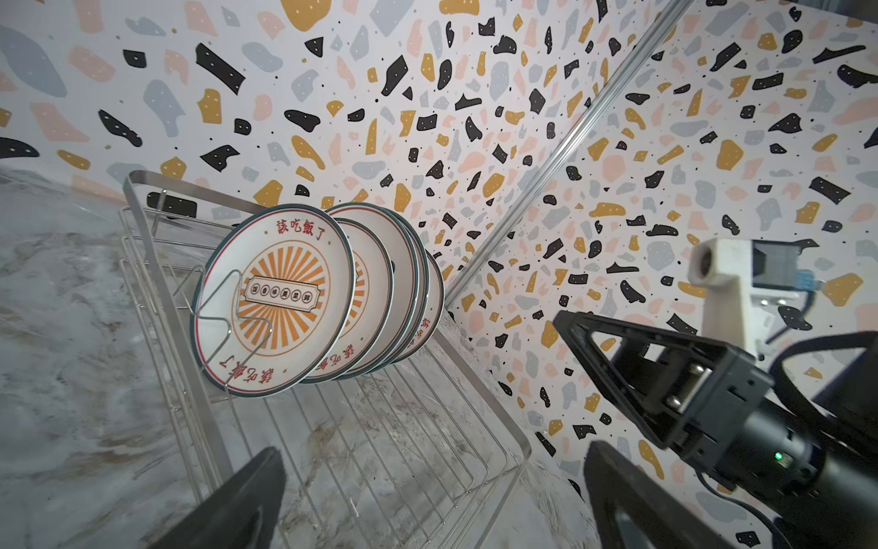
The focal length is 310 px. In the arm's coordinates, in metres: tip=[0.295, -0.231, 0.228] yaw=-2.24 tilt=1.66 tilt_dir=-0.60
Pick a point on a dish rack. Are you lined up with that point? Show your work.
Dish rack: pixel (417, 417)
Going straight down, the gripper lands: below the image
Error right in the image ≈ 0.132 m
Error up in the image ≈ 0.299 m
Image right, in the arm's axes = (cos(yaw), sin(yaw)) = (cos(-2.24), sin(-2.24)) = (-0.620, -0.784)
Image up, in the arm's axes = (-sin(yaw), cos(yaw)) = (0.784, -0.620)
Move = error right × image right + error up × image up = 0.132 × (-0.620, -0.784) + 0.299 × (0.784, -0.620) = (0.153, -0.289) m
New position = tip + move = (0.295, -0.231) + (0.153, -0.289) = (0.448, -0.520) m
Distance to move = √(0.153² + (-0.289)²) = 0.327 m
Lined up (within 0.02 m)? 0.327 ≥ 0.02, so no
